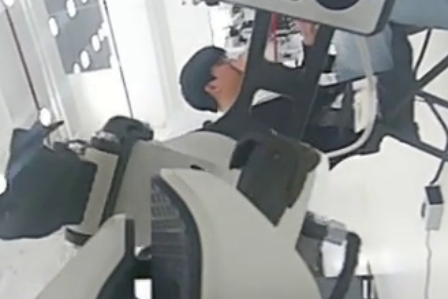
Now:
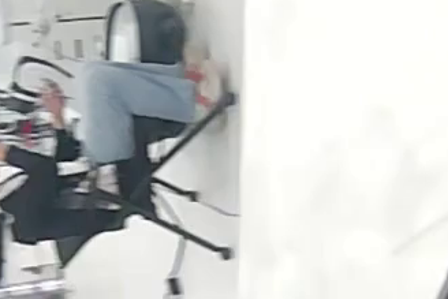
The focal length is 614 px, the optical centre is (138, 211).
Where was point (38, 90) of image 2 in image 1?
out of view
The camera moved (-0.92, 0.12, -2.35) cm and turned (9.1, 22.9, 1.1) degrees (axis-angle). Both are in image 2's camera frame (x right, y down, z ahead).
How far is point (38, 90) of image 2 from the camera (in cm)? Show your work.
Same point in image 1: out of view, so can't triangulate
Depth ~ 281.4 cm
